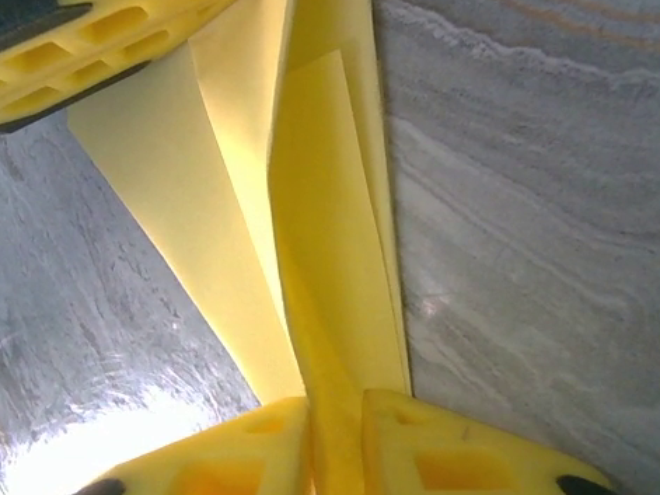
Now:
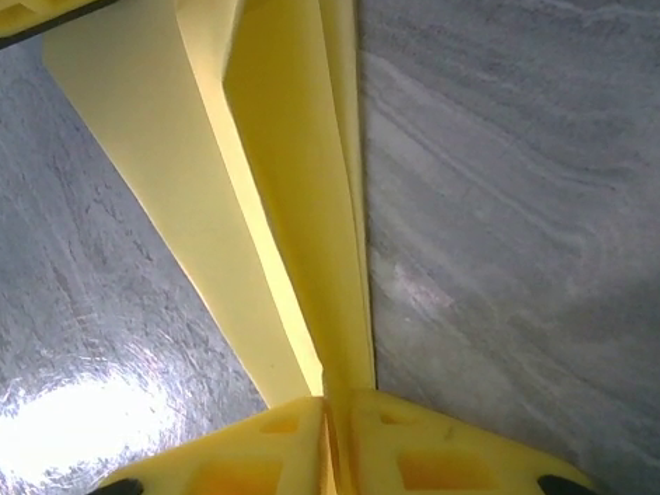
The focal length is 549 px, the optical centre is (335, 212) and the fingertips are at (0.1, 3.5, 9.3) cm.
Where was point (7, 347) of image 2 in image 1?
[37, 401]
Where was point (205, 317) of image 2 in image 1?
[235, 376]
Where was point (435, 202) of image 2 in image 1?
[467, 264]
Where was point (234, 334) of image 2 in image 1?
[265, 393]
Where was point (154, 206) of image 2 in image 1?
[180, 265]
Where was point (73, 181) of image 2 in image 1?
[97, 239]
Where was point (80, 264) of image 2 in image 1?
[107, 320]
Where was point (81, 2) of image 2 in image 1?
[104, 76]
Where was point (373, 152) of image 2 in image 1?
[401, 214]
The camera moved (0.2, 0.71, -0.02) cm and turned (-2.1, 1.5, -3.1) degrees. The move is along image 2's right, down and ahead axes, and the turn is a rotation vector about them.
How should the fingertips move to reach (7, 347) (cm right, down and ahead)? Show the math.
In image 1: (37, 401)
Lens distortion: small
Without the rotation = (37, 401) rotated by (2.1, -1.5, 3.1) degrees = (12, 365)
Parallax in y = 365 - 347 = 18 px
Pixels from centre = 365 - 212 = 153 px
Depth = (focal length * move down - pixels from centre * move ahead) / parallax = (549 * 0.71 - 153 * (-0.02)) / 18 = (389.79 - (-3.06)) / 18 = 392.85 / 18 = 21.8 cm
Right of the camera ~ -13.2 cm
Down from the camera ~ 5.4 cm
Offset = (right, down, depth) - fingertips = (-13.2, 5.4, 21.8) - (0.1, 3.5, 9.3) = (-13.3, 1.9, 12.5) cm
Is that point where the fingertips would close? no
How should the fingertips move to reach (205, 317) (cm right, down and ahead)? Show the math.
In image 1: (235, 376)
Lens distortion: small
Without the rotation = (235, 376) rotated by (2.1, -1.5, 3.1) degrees = (213, 349)
Parallax in y = 349 - 317 = 32 px
Pixels from centre = 349 - 212 = 137 px
Depth = (focal length * move down - pixels from centre * move ahead) / parallax = (549 * 0.71 - 137 * (-0.02)) / 32 = (389.79 - (-2.74)) / 32 = 392.53 / 32 = 12.3 cm
Right of the camera = (x - centre x) * depth / focal length = (205 - 335) * 12.3 / 549 = -2.9 cm
Down from the camera = (y - centre y) * depth / focal length = (317 - 212) * 12.3 / 549 = 2.4 cm
Offset = (right, down, depth) - fingertips = (-2.9, 2.4, 12.3) - (0.1, 3.5, 9.3) = (-3.0, -1.1, 3.0) cm
Is that point where the fingertips would close? no
